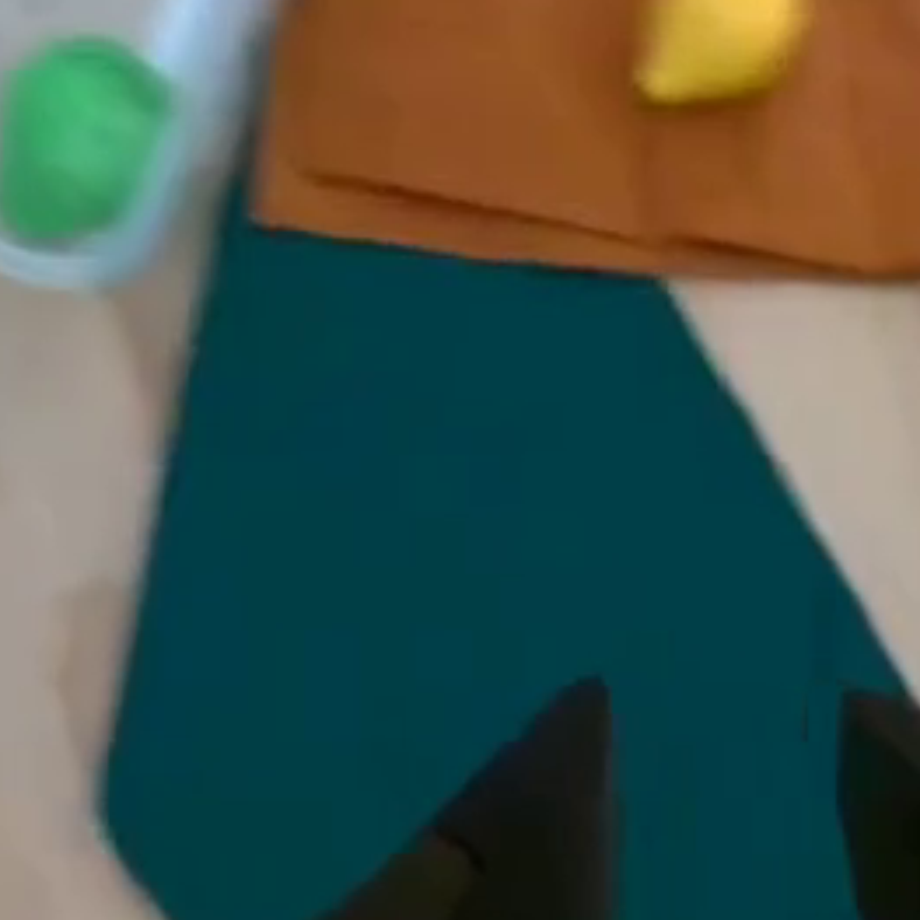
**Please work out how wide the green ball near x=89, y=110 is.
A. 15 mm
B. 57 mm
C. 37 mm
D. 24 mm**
C

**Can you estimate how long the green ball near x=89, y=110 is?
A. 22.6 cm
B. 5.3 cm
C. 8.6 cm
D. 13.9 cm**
B

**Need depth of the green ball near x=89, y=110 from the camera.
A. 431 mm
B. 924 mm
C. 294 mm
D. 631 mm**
C

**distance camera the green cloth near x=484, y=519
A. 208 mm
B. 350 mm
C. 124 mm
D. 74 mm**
B

